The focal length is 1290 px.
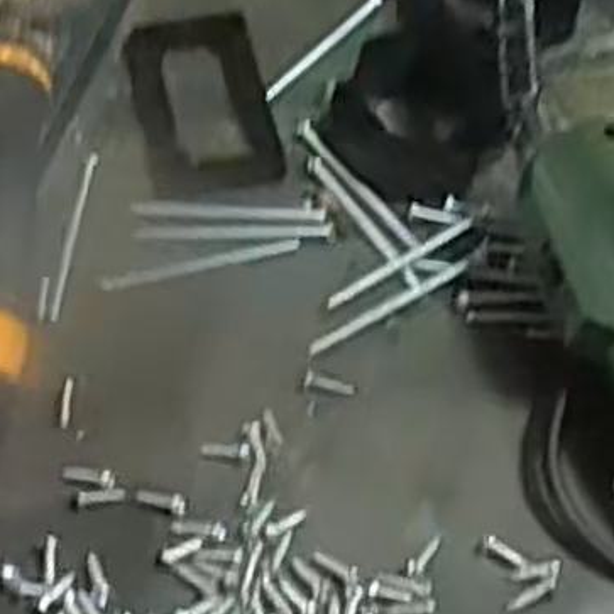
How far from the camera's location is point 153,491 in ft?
1.166

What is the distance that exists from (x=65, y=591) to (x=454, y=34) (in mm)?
238

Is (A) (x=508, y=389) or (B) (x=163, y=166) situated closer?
(A) (x=508, y=389)

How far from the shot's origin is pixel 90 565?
34.2 centimetres

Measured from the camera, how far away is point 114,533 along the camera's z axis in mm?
348

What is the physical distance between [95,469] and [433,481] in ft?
0.311

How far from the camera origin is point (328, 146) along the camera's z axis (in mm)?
427

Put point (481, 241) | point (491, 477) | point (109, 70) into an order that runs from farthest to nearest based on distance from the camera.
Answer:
point (109, 70), point (481, 241), point (491, 477)

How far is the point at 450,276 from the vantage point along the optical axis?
398mm

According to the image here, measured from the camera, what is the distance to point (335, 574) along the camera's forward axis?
1.122 ft

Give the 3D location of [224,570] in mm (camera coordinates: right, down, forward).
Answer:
(-22, 71, 341)

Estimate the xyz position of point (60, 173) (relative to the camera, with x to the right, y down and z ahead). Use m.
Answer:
(-0.080, -0.043, 0.420)

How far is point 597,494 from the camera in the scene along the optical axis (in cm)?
35.4

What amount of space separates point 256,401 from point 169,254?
0.060 meters

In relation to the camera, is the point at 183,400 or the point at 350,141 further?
the point at 350,141

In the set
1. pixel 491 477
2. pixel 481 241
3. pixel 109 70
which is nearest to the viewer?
pixel 491 477

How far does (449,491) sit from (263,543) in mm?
54

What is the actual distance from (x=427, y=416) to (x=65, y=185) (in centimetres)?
14.1

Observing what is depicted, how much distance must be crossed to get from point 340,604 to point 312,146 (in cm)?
16.0

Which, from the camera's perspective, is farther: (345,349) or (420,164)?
(420,164)

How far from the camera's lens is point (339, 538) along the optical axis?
348 millimetres

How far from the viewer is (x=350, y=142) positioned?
0.427 metres

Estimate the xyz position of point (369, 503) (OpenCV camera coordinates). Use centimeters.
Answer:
(1.7, 5.4, 35.5)
